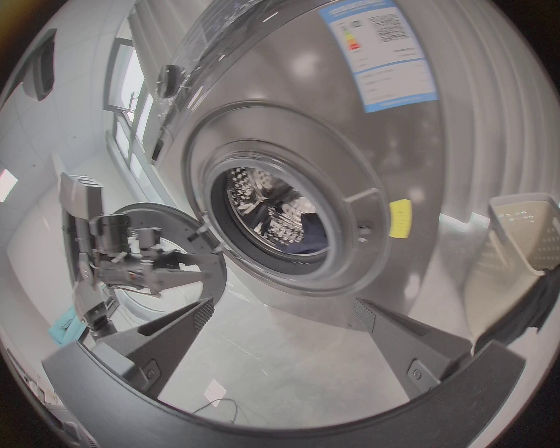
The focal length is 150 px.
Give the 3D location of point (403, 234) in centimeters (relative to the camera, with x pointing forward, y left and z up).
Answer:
(15.5, -15.2, -1.4)

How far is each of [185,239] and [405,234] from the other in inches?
18.49

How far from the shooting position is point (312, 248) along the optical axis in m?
0.40

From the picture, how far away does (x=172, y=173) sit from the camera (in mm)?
326

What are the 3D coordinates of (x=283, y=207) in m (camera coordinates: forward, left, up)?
(0.662, -0.013, 0.068)

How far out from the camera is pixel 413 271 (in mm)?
178

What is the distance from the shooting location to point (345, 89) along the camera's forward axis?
0.10 meters

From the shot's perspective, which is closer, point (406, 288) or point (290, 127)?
point (290, 127)

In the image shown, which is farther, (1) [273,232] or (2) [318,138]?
(1) [273,232]

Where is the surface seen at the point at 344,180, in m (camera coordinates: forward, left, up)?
(0.165, -0.074, 0.049)

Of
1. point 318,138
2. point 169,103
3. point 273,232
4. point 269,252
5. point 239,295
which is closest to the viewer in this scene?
point 318,138

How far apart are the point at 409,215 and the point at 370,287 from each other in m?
0.17

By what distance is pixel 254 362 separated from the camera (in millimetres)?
469

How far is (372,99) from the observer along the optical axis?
95mm

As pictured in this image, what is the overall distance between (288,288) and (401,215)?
35.0 cm

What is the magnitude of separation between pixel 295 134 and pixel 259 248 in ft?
1.19

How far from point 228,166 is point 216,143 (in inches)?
1.71

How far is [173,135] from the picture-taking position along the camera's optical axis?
0.23 metres

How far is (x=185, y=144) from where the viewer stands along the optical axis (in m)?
0.24

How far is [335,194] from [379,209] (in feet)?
0.18

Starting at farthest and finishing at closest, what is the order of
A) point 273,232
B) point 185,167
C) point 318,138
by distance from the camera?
point 273,232 → point 185,167 → point 318,138

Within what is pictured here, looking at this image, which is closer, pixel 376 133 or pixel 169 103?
pixel 376 133

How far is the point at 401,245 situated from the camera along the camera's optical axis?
0.547 feet
